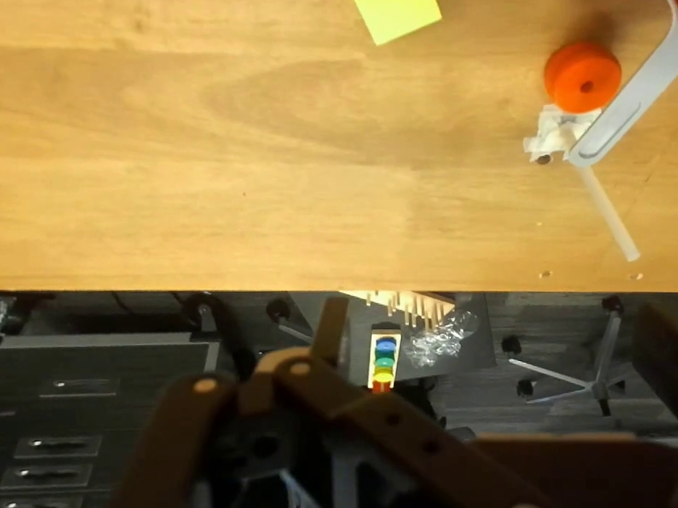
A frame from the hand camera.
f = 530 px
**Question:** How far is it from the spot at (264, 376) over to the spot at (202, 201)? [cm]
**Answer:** Approximately 27.8cm

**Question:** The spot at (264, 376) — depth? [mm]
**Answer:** Approximately 121mm

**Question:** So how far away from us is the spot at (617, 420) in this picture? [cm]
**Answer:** Approximately 231.9cm

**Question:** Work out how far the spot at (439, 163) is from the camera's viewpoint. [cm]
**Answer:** Approximately 34.9cm

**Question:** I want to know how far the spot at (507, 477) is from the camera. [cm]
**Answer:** Approximately 7.4cm

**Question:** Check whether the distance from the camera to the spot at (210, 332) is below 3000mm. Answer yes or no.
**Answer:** Yes

